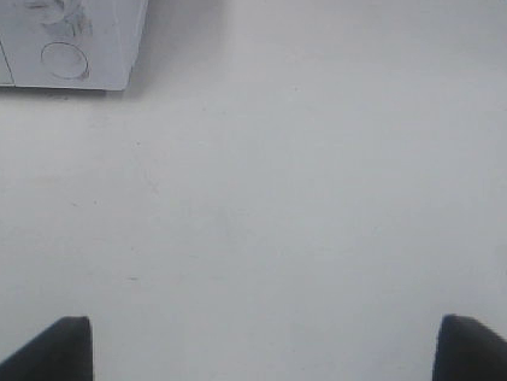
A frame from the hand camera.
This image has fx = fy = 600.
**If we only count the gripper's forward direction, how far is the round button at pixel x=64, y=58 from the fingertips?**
For the fingertips to be even with the round button at pixel x=64, y=58, the arm must advance 39.7 centimetres.

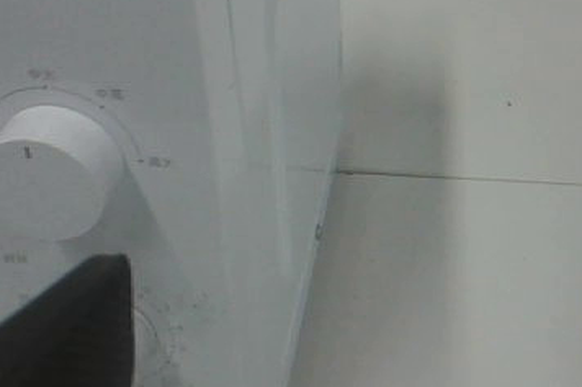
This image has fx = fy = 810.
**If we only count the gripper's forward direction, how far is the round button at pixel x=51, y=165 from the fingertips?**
For the fingertips to be even with the round button at pixel x=51, y=165, the arm must advance 10.7 centimetres.

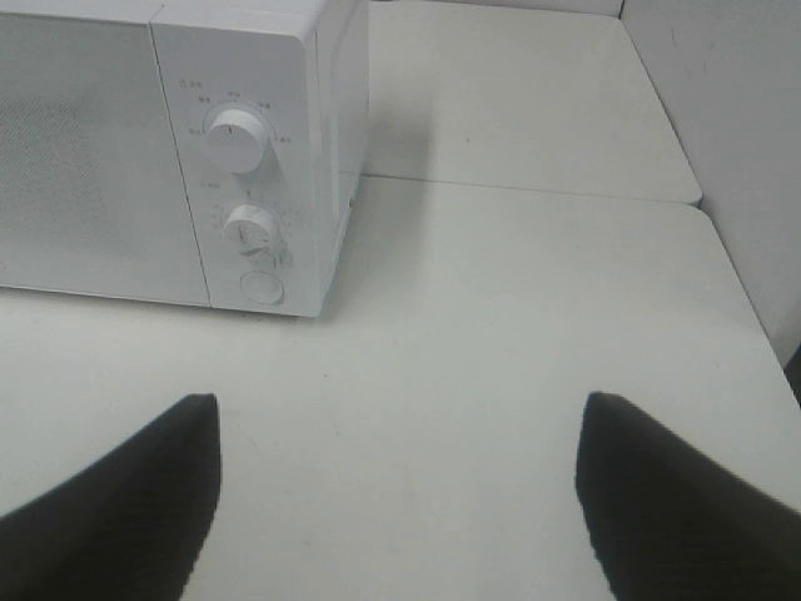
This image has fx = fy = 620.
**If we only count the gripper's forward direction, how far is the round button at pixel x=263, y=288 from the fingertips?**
For the fingertips to be even with the round button at pixel x=263, y=288, the arm must advance 37.1 centimetres.

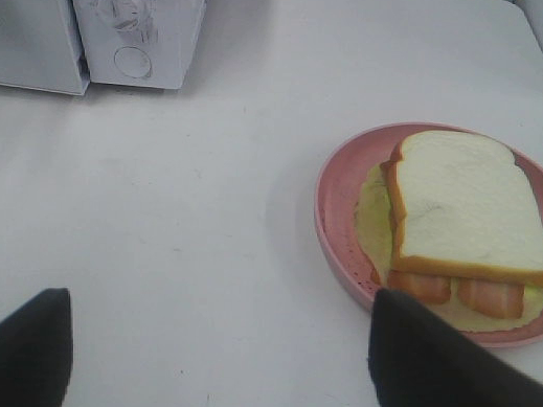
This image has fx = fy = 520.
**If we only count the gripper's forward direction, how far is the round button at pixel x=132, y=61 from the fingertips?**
For the fingertips to be even with the round button at pixel x=132, y=61, the arm must advance 41.3 centimetres.

